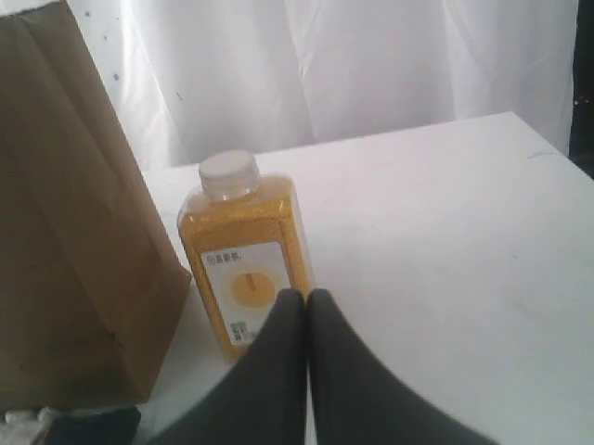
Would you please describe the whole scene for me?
A white table stands in front of a pale, translucent curtain or sheet. On its left side are a squarish container with a white cap and orange-yellow contents, and a tall brown object that looks like a paper bag or cardboard. A dark, pointed shape rises from the bottom edge of the view, and much of the table is clear.

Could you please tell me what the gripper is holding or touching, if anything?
Nothing that I can see.

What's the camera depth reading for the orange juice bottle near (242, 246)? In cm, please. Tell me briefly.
Roughly 32.9 cm.

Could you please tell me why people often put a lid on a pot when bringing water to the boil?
The lid keeps heat in, so the water boils sooner.

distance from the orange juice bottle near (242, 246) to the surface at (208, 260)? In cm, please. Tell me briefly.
2.9 cm or so.

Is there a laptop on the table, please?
No, there isn't.

